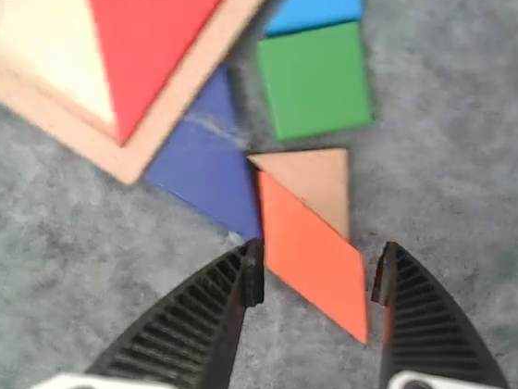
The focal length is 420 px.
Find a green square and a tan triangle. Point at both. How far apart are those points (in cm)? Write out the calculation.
Green square: pixel (314, 79), depth ~ 14.7 cm
Tan triangle: pixel (312, 185), depth ~ 15.2 cm
Offset in the image plane ~ 3.7 cm
Depth offset = 15.2 - 14.7 = 0.5 cm
Total distance = sqrt(offset in the image plane**2 + depth offset**2) = sqrt(3.7**2 + 0.5**2) = 3.7 cm
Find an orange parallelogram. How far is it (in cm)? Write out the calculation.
Pixel: (314, 256)
Opposite edges: (289, 285), (335, 231)
Size in the image = sqrt((335 - 289)**2 + (285 - 231)**2) = 71 px
True size ~ 2.7 cm
Depth = focal length * true size / size in the image = 420 * 2.7 / 71 = 16.0 cm
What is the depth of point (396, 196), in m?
0.163
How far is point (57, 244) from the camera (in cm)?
15.5
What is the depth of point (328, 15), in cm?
14.5
